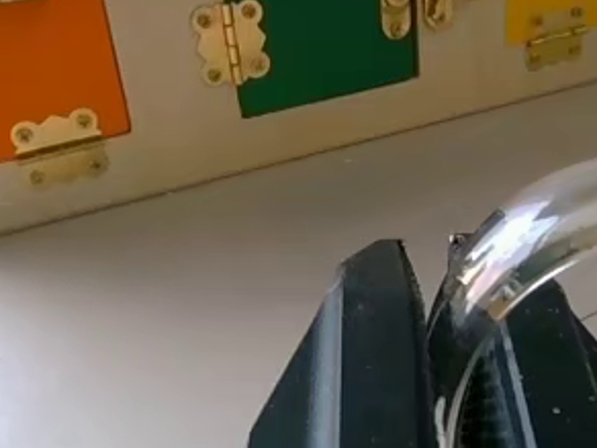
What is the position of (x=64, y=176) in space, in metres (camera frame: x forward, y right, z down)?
(0.267, -0.076, -0.015)

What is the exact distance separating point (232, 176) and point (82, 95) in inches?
2.34

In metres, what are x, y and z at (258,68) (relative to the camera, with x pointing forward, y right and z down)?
(0.272, -0.013, -0.052)

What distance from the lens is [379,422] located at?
64 millimetres

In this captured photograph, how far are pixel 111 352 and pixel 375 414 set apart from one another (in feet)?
0.518

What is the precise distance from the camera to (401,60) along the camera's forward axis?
290mm

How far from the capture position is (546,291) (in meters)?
0.076

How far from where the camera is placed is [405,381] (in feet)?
0.221

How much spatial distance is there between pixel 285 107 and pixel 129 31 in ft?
0.196

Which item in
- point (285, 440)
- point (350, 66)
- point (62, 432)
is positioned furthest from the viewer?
point (350, 66)

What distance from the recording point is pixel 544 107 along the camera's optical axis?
312 mm

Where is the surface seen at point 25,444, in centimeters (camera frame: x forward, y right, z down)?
(18.6, -6.1, 5.0)

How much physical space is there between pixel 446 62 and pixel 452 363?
23.7cm

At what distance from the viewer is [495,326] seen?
0.074 meters

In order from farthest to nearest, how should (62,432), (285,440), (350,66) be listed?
(350,66), (62,432), (285,440)

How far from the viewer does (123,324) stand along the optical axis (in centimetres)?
22.1

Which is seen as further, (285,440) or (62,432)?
(62,432)

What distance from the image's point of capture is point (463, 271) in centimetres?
8.1

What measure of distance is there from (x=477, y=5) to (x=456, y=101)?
0.121ft

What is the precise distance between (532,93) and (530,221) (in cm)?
25.4

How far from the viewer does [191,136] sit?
275 millimetres

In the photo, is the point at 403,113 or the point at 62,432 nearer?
the point at 62,432
